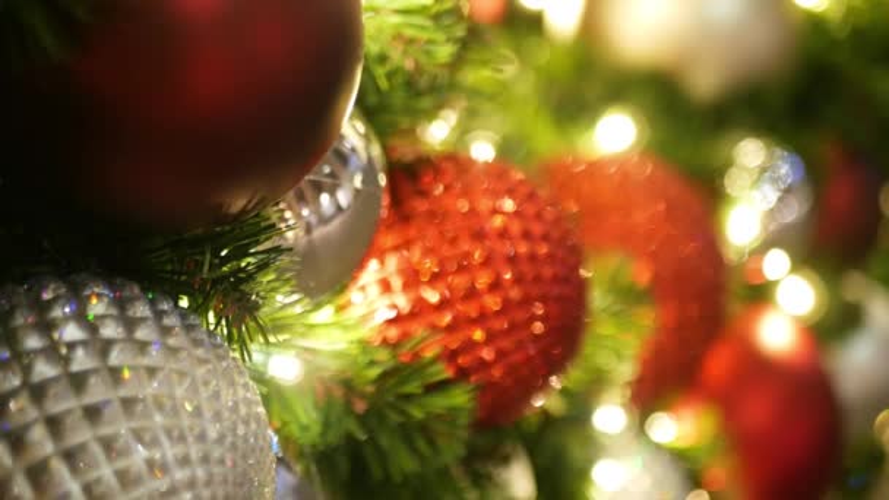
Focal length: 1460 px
What distance is there between the faceted silver bauble at (x=335, y=211) and the red ornament with beaded texture at (x=475, y=279)?
~1.9 inches
I'm curious how wide the red ornament with beaded texture at (x=475, y=279) is.
~3.1 inches
